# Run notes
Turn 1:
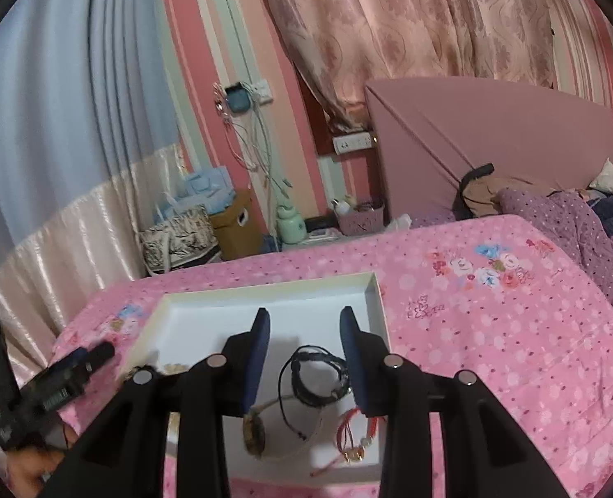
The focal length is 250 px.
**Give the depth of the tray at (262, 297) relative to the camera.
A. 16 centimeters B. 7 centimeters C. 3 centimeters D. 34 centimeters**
D

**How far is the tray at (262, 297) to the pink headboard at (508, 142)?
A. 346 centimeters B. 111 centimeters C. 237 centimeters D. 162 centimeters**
B

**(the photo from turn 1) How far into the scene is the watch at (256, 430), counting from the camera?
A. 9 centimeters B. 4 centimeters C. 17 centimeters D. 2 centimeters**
C

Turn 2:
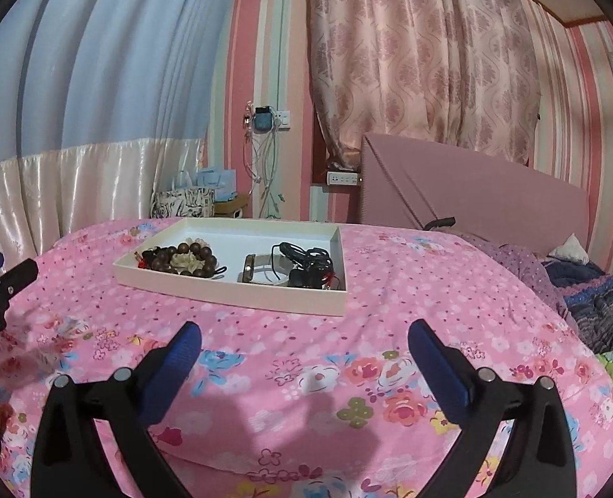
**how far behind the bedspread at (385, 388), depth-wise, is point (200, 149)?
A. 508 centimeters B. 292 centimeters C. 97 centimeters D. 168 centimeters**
C

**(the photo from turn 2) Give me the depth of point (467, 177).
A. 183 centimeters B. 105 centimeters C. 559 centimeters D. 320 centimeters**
B

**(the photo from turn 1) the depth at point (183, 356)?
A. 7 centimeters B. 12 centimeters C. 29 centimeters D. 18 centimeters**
C

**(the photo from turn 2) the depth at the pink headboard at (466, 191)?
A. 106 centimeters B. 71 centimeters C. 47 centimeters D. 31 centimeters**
A

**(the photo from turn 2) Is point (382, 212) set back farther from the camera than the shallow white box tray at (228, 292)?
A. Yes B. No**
A

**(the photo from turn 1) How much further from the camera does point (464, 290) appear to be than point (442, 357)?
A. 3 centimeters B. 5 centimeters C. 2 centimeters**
B

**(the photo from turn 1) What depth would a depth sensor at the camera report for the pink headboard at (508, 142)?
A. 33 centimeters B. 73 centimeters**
B

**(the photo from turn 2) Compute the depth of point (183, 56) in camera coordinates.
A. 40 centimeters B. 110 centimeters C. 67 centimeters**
C

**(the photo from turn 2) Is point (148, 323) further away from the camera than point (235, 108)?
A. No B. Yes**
A

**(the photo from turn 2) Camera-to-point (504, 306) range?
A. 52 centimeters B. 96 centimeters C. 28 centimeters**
C

